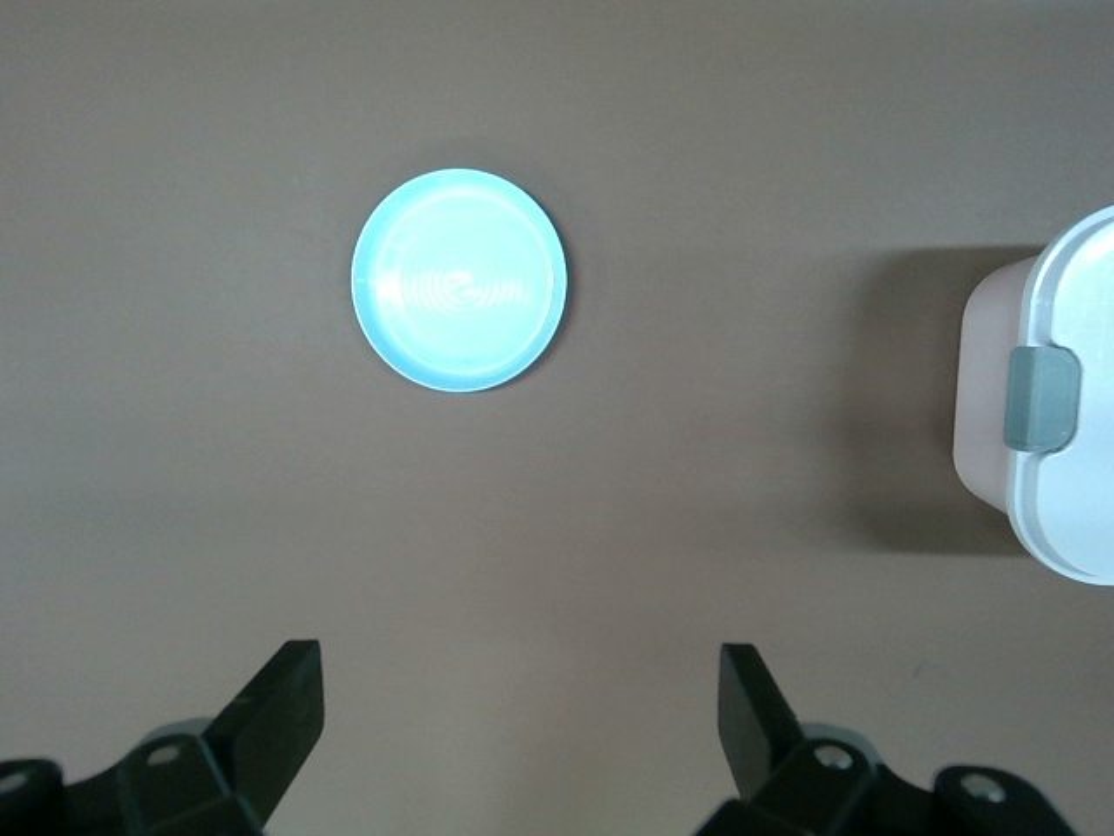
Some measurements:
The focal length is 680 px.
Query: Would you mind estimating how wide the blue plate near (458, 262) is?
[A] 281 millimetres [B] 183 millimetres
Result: B
